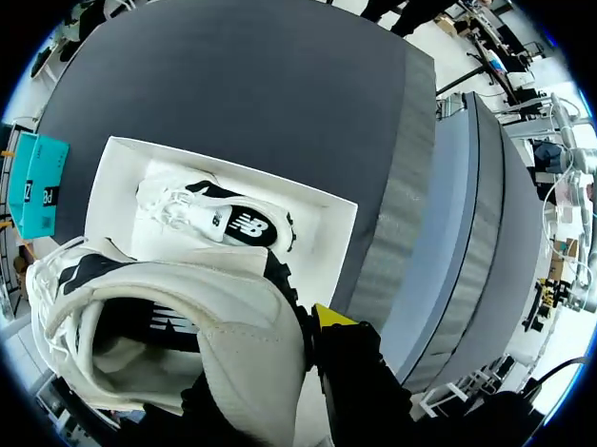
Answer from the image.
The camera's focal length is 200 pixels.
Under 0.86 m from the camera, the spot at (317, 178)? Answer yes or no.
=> yes
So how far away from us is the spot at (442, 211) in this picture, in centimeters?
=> ~60.9 cm
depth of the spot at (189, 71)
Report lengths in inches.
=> ~12.3 in
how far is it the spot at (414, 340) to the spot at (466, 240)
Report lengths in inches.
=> ~14.9 in
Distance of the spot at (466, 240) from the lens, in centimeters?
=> ~47.2 cm
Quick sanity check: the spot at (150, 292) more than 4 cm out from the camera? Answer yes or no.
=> yes
